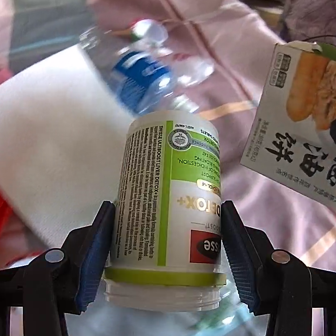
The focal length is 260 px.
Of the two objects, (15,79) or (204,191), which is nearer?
(204,191)

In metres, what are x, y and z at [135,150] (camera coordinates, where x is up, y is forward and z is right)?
(0.008, 0.115, -0.015)

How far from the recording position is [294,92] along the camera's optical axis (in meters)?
0.141

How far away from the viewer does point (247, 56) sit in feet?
1.164

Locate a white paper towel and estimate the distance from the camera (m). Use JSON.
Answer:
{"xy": [39, 140], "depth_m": 0.181}

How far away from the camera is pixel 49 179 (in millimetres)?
180

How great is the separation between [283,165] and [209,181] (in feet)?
0.259

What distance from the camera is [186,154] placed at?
108 millimetres

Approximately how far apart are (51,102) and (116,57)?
0.090 meters

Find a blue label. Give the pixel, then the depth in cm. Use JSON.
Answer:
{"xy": [140, 73], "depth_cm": 23.3}

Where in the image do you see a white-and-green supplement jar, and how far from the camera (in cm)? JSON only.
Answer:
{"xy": [173, 199], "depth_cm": 10.0}

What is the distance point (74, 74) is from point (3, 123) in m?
0.079

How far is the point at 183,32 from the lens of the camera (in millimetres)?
366

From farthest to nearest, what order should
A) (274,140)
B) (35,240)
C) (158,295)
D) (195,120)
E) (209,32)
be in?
(209,32), (35,240), (274,140), (195,120), (158,295)

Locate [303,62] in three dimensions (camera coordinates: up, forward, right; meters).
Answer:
(0.063, 0.134, 0.085)

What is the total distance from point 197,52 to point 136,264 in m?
0.347

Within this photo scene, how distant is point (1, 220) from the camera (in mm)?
163

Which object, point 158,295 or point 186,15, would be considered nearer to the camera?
point 158,295

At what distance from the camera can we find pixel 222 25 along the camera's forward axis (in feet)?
1.180

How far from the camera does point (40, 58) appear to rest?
0.305 metres
